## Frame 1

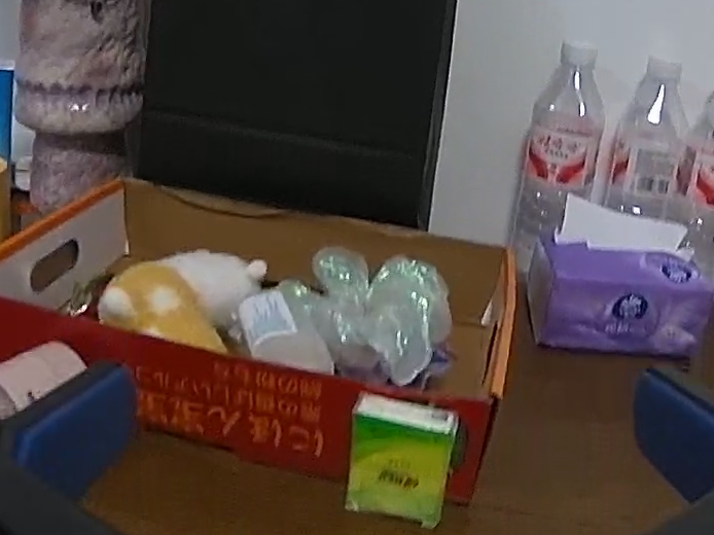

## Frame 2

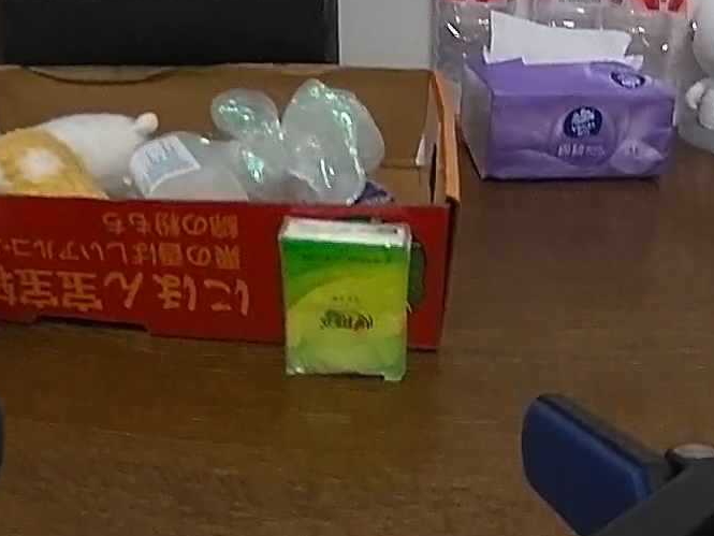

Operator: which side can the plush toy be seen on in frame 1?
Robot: left
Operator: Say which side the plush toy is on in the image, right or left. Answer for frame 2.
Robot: left
